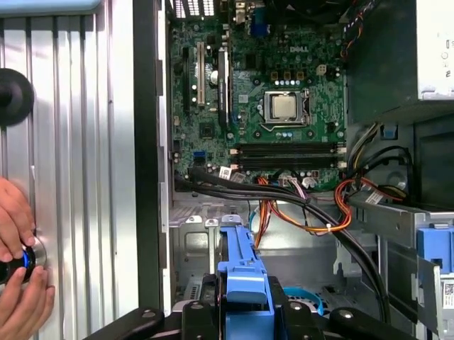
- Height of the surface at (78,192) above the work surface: 0 cm
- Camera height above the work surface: 41 cm
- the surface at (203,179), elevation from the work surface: 8 cm
